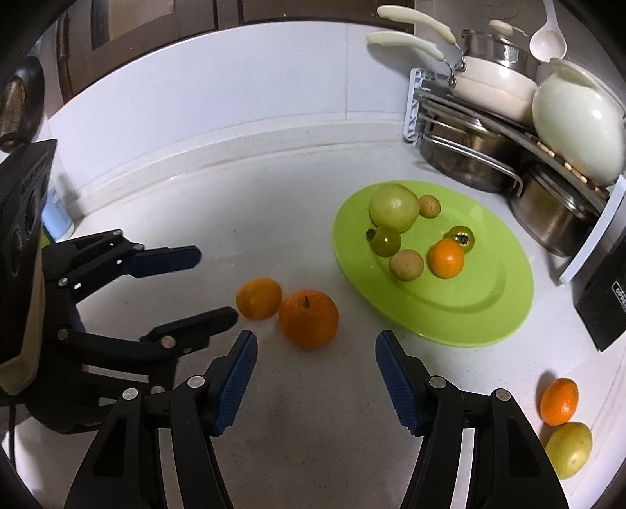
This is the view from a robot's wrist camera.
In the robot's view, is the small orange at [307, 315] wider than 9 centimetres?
no

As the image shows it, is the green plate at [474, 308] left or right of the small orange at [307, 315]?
right

